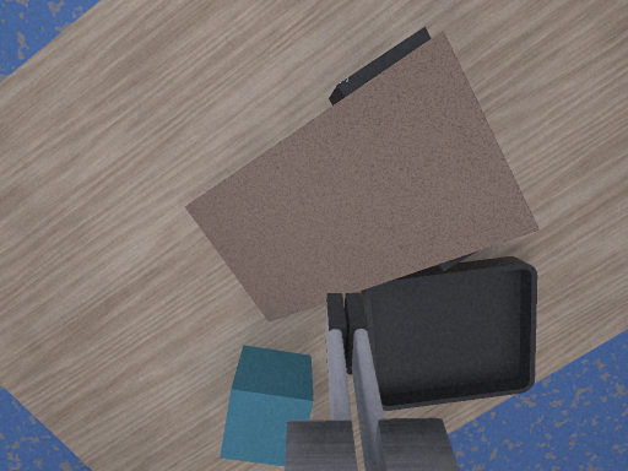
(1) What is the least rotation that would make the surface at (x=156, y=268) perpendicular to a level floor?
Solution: Roughly 90°.
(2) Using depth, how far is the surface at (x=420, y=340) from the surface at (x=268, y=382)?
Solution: Roughly 116 millimetres.
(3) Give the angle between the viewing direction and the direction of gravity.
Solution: Roughly 14°.
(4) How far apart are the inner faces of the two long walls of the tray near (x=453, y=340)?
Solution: Roughly 95 millimetres.
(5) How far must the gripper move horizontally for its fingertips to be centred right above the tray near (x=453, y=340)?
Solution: Roughly 120 millimetres.
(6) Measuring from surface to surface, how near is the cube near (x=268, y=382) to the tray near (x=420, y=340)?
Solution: Roughly 43 millimetres.
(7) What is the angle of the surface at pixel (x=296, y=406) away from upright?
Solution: Roughly 90°.
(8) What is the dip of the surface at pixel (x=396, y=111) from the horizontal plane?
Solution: Roughly 27°.
